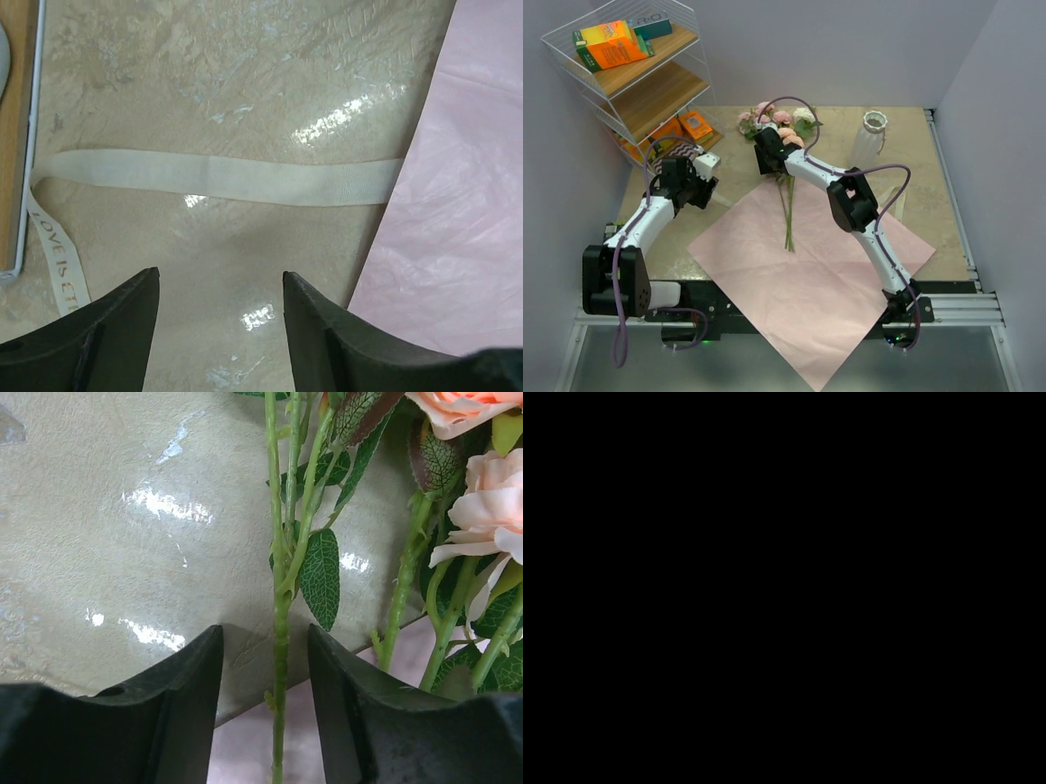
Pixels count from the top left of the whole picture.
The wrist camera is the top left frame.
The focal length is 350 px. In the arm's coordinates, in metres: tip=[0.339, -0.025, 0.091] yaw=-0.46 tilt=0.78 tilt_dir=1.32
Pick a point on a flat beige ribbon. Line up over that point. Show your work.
Flat beige ribbon: pixel (216, 177)
Where the gripper would land: (249, 248)
Offset right in the image: about -0.020 m
Offset up in the image: about 0.045 m
Image right, in the arm's axes = (cos(yaw), sin(yaw)) = (cos(-0.46), sin(-0.46)) = (0.896, -0.444)
Image up, in the arm's axes = (-sin(yaw), cos(yaw)) = (0.444, 0.896)
Move = offset right * image right + offset up * image up = -0.020 * (0.896, -0.444) + 0.045 * (0.444, 0.896) = (0.002, 0.049) m
Target = tip + move = (0.339, -0.025) + (0.002, 0.049) = (0.341, 0.024) m
Distance to move = sqrt(0.002^2 + 0.049^2) = 0.049 m
Lined up before the move (within 0.02 m)? 0.049 >= 0.02, so no
